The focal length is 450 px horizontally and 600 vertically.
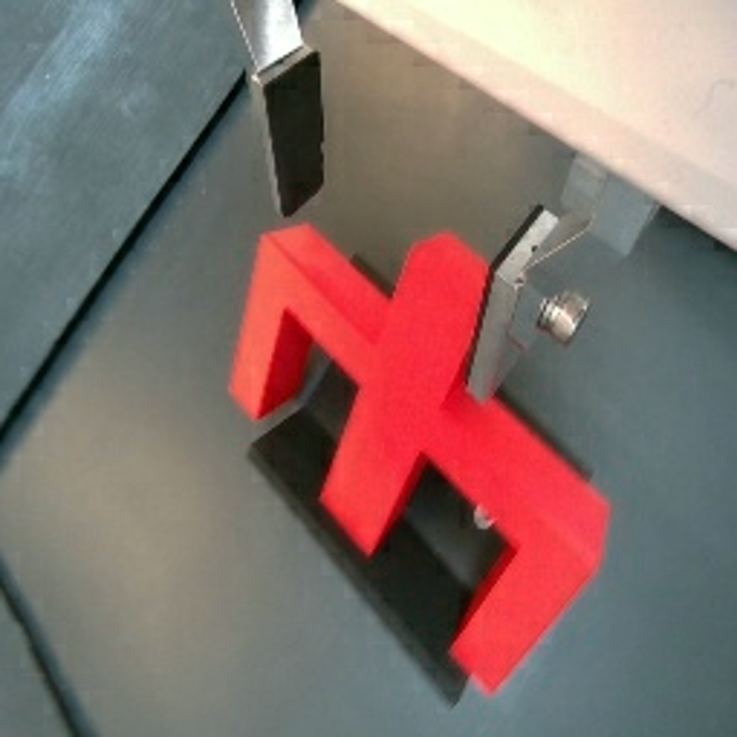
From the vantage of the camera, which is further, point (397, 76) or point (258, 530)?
point (397, 76)

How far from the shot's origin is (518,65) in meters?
0.065

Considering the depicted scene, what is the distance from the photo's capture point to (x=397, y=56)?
0.928 feet

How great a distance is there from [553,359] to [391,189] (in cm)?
11.6

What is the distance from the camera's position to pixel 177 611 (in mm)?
239

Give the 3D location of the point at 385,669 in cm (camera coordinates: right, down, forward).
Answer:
(0.8, 10.9, 21.6)

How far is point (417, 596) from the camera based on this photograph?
196 mm

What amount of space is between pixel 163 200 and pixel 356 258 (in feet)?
0.529

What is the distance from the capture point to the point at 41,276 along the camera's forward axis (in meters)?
0.264

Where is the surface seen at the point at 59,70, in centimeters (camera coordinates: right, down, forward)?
(-17.7, -12.8, 25.1)

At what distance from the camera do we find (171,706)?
230mm

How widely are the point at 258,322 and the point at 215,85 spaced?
15.3cm

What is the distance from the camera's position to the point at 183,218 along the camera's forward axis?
0.287 meters

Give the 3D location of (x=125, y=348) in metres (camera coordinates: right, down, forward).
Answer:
(-0.151, -0.010, 0.276)

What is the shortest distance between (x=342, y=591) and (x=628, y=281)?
18.8 centimetres

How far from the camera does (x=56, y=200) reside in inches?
10.26

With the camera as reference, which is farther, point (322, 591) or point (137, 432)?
point (137, 432)

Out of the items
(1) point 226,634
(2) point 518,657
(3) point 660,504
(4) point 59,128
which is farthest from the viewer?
(4) point 59,128

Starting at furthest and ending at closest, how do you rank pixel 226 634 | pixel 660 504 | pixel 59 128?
1. pixel 59 128
2. pixel 226 634
3. pixel 660 504

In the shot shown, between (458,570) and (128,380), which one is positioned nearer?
(458,570)

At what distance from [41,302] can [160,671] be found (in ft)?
0.581

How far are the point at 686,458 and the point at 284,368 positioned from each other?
192 millimetres

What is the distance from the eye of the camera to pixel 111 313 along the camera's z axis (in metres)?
0.283
